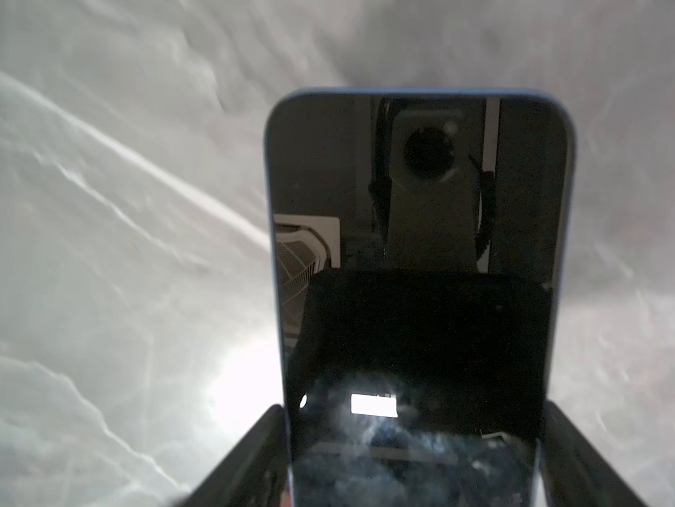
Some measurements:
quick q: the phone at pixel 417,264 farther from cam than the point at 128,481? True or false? false
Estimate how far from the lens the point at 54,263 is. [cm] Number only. 13.9
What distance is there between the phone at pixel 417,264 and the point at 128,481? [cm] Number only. 16.0
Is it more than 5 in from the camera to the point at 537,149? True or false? false
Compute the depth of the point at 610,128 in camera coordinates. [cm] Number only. 8.8
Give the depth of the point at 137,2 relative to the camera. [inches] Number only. 4.3
